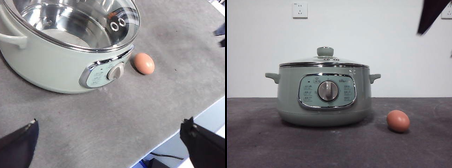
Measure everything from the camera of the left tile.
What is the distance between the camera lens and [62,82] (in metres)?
0.346

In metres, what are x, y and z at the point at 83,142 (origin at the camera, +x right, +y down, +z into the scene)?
(-0.051, 0.101, 0.367)

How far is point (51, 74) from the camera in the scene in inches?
13.11

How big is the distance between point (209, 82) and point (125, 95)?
0.282 metres

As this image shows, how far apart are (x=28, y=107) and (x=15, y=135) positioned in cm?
27.9

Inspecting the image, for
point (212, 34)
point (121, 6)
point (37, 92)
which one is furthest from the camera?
point (212, 34)

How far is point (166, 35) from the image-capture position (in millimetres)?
668

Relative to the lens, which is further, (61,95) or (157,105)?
(157,105)

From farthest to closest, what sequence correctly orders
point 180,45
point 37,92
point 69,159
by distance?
point 180,45 > point 37,92 > point 69,159

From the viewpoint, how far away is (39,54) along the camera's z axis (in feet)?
1.013

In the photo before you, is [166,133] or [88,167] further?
[166,133]

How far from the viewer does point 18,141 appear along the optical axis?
10.5cm

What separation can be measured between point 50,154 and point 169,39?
1.613ft

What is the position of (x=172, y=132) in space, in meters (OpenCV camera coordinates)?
(0.127, 0.104, 0.451)

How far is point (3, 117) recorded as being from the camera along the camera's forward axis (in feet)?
1.123

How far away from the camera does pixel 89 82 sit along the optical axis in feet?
1.137

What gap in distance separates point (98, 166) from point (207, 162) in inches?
10.84

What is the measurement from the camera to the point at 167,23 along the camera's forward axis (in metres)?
0.713

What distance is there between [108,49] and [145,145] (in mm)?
206

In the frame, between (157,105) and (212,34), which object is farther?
(212,34)

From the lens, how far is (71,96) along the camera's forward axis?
16.16 inches

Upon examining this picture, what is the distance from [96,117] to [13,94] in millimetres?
153

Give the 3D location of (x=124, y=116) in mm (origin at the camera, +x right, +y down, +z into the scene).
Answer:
(24, 66, 430)
